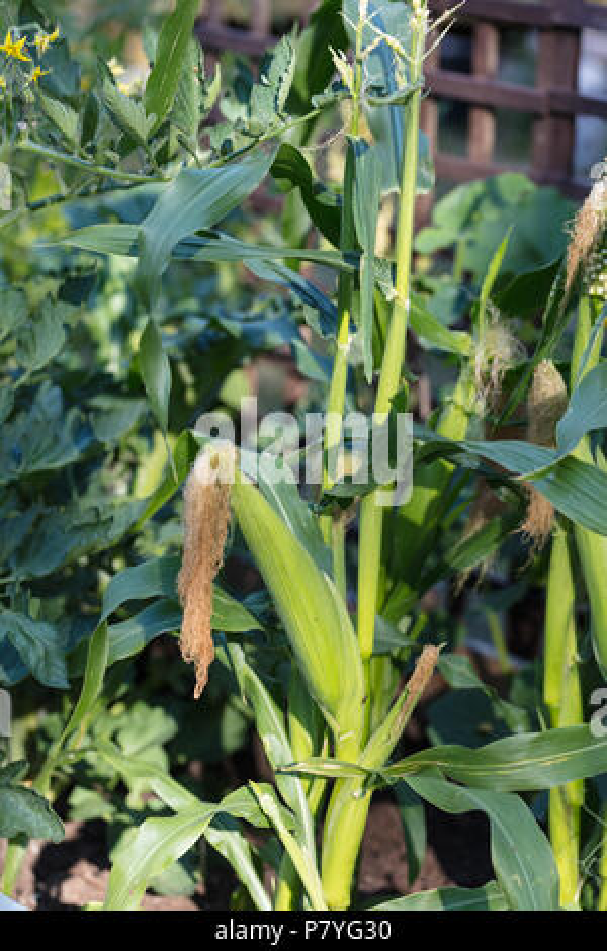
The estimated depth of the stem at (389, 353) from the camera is 45.3 in.
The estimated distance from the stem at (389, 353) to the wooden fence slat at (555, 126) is 24.9 in.
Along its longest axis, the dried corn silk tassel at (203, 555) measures 5.3 in.
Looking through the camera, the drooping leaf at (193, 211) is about 42.5 in away.
